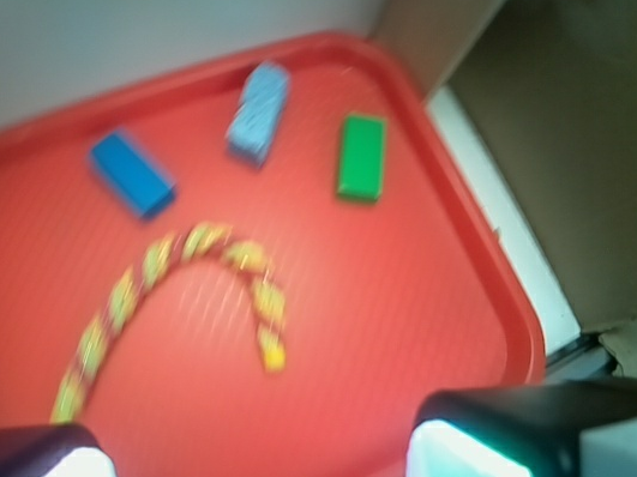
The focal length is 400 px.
- the blue sponge span across: 2.8cm
- width (the green block near (362, 156)): 3.1cm
- Euclidean the blue block near (131, 173)–the blue sponge near (259, 113): 9.5cm
